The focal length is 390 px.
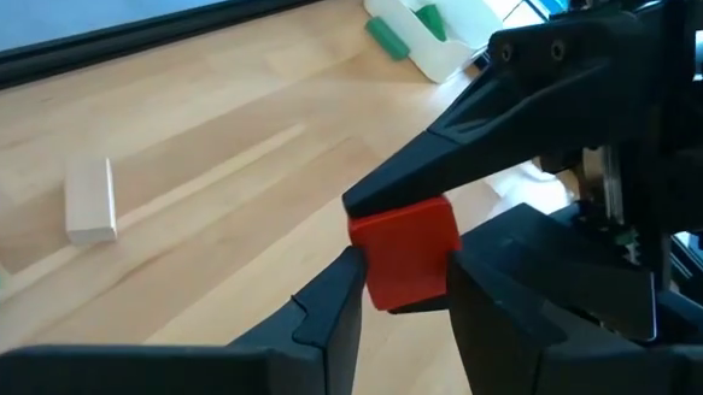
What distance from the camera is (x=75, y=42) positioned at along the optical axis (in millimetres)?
361

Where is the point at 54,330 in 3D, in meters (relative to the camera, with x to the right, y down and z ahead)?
(-0.207, 0.093, 0.274)

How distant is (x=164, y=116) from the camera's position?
38.5 centimetres

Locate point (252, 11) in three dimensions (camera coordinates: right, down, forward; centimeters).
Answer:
(-12.3, -23.3, 49.2)

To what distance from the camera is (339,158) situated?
0.459 metres

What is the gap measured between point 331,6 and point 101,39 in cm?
32.2

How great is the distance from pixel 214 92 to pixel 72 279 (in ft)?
0.744

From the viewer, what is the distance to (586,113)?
0.334 feet

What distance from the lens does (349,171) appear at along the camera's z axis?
0.454m

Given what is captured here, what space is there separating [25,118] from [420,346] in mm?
407

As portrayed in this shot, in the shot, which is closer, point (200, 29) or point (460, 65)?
point (200, 29)

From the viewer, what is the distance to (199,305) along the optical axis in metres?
0.321

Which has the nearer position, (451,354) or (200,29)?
(451,354)

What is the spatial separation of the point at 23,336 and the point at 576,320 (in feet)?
1.102

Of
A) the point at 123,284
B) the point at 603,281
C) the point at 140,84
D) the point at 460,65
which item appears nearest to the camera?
the point at 603,281

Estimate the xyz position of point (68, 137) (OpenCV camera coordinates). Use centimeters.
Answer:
(-24.1, -5.1, 33.7)

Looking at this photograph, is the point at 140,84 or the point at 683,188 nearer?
the point at 683,188

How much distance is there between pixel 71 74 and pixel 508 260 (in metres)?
0.410

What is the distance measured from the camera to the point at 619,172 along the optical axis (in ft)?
0.408

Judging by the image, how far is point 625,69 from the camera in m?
0.095

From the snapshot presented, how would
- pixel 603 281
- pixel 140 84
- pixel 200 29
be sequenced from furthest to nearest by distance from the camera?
pixel 200 29, pixel 140 84, pixel 603 281

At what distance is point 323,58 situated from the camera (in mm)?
525

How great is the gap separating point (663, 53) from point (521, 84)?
3.8 cm
